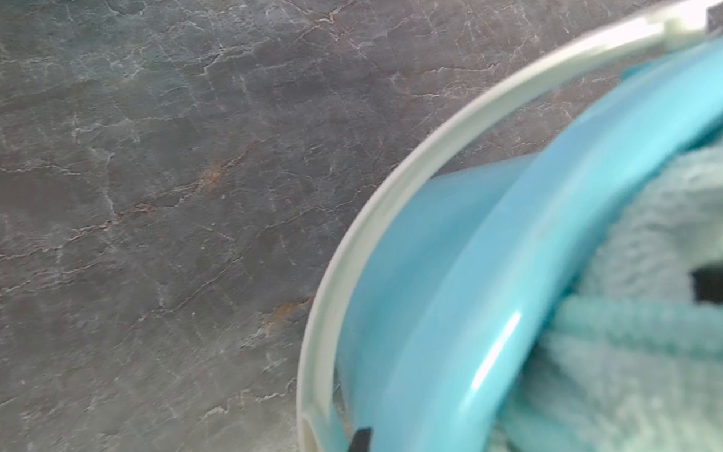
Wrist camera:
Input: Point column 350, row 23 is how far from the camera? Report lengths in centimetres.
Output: 32.0 cm
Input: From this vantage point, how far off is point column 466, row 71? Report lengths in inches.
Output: 13.0 in
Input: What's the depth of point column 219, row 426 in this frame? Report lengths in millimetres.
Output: 238 mm
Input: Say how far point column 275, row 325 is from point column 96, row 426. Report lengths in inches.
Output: 4.3 in
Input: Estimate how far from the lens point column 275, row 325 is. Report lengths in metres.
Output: 0.257 m
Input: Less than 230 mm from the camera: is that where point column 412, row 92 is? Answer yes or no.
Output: no
